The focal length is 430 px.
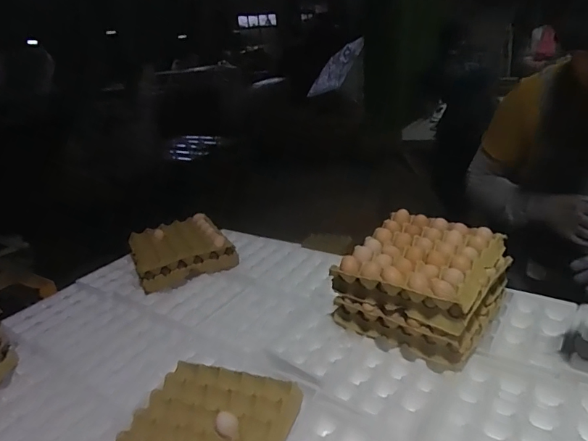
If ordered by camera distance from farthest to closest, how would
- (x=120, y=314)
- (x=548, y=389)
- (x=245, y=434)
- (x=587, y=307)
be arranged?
(x=120, y=314), (x=587, y=307), (x=548, y=389), (x=245, y=434)

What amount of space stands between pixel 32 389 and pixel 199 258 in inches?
21.01

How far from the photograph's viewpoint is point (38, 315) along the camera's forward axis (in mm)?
1215

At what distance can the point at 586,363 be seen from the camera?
2.743 ft

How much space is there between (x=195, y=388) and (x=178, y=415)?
6.2 cm

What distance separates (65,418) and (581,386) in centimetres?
97.9

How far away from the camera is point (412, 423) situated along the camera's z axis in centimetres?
75.2

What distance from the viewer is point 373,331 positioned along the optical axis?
3.133ft

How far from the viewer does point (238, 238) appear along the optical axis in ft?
4.971

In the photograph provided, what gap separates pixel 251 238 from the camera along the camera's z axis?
152.3 cm

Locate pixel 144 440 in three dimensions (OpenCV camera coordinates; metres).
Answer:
(-0.256, 0.376, 0.726)

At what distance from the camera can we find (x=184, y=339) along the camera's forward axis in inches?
41.14

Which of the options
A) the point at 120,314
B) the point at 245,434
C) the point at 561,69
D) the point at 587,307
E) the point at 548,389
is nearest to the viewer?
the point at 245,434

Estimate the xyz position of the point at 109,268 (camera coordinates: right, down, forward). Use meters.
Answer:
(-0.634, 0.164, 1.453)

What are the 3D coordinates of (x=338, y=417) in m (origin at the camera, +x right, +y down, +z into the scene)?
(0.080, 0.355, 0.779)

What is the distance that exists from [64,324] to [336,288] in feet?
2.516

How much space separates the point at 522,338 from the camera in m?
0.905

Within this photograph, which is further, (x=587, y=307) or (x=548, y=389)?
(x=587, y=307)

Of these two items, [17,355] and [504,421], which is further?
[17,355]

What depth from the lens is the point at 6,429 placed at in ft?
2.762

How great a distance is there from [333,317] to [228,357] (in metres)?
0.262

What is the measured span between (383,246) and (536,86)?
17.96 inches

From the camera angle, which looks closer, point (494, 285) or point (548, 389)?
point (548, 389)
